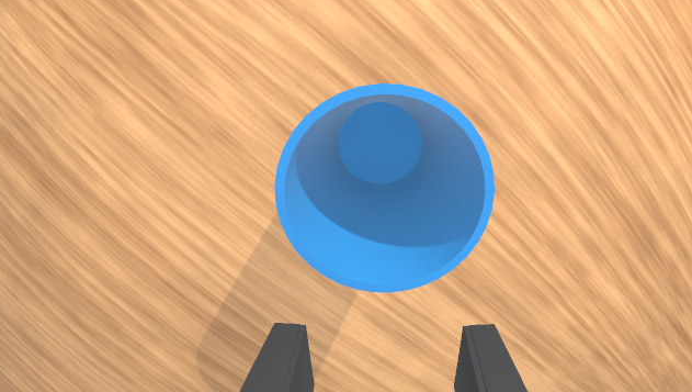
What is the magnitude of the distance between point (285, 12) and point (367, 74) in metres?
0.050

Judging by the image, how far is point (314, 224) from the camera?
0.138 meters

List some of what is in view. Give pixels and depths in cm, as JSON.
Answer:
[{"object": "cup", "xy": [384, 188], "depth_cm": 19.3}]

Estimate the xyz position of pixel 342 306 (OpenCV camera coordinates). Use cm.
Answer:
(-0.2, 6.4, 22.8)

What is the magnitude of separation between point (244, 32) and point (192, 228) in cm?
11.0

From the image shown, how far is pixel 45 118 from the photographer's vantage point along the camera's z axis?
0.655ft

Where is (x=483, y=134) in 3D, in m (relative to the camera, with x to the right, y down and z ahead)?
(0.068, -0.031, 0.190)

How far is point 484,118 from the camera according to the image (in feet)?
0.615

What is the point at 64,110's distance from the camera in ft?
0.648

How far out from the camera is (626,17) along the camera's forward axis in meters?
0.162

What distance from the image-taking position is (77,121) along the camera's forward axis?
19.9cm

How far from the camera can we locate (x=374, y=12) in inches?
6.88

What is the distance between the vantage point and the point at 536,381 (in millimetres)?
243
